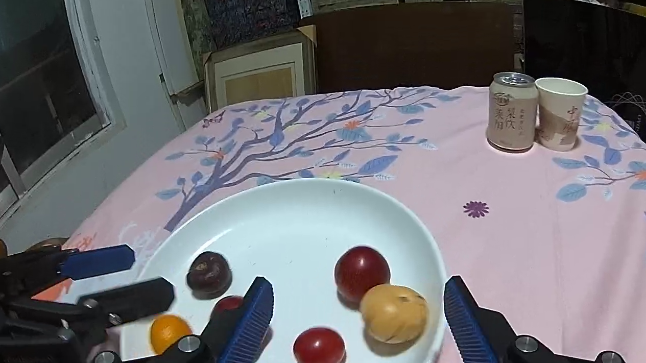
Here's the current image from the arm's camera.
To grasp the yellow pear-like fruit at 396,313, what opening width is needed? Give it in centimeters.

The yellow pear-like fruit at 396,313 is roughly 3.9 centimeters across.

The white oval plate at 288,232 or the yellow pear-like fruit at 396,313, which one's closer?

Looking at the yellow pear-like fruit at 396,313 and the white oval plate at 288,232, the camera sits closer to the yellow pear-like fruit.

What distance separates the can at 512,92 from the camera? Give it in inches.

The estimated depth of the can at 512,92 from the camera is 12.8 inches.

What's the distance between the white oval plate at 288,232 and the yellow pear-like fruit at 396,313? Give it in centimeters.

The 3D distance between the white oval plate at 288,232 and the yellow pear-like fruit at 396,313 comes to 15.2 centimeters.

